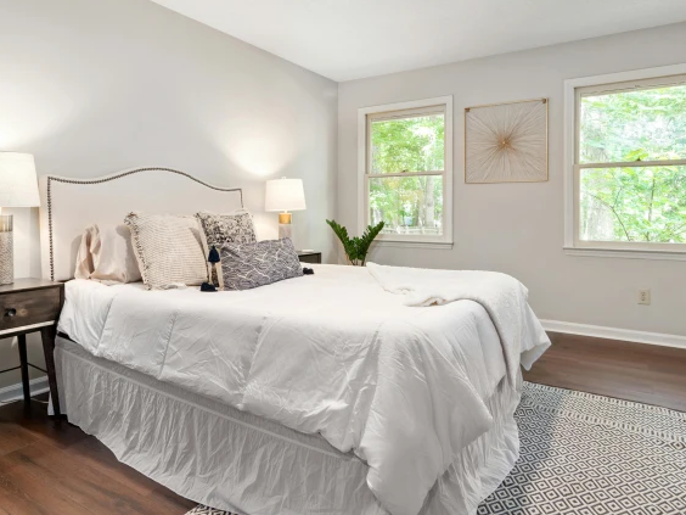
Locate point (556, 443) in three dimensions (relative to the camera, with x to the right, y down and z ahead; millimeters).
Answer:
(971, 850, 2343)

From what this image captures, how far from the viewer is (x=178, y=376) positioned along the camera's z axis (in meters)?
1.92

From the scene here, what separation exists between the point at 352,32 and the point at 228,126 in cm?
125

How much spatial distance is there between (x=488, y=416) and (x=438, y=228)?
3.58 m

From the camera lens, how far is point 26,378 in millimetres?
2597

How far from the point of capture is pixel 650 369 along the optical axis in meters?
3.46

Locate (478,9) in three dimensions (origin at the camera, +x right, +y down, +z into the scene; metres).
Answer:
(0.96, -1.77, 3.53)

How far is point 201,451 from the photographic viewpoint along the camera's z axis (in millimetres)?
1898

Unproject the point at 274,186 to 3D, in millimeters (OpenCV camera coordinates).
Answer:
(-602, -613, 4217)

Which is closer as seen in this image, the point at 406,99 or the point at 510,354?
the point at 510,354

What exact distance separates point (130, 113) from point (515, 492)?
3079 mm

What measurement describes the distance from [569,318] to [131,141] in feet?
12.5

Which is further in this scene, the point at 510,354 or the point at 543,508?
the point at 510,354

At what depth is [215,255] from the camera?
2552mm

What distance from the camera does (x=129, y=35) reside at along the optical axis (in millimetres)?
3175

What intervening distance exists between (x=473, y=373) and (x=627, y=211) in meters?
3.14

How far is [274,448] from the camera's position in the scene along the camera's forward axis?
1.71 metres

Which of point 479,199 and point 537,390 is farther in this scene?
point 479,199

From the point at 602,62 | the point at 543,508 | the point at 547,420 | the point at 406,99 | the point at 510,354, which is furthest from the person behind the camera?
the point at 406,99

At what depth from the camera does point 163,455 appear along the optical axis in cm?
200

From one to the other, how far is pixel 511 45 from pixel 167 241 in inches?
135

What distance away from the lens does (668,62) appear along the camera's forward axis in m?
3.93

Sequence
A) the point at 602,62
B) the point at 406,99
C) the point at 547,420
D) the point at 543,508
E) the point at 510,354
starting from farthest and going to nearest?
the point at 406,99, the point at 602,62, the point at 547,420, the point at 510,354, the point at 543,508
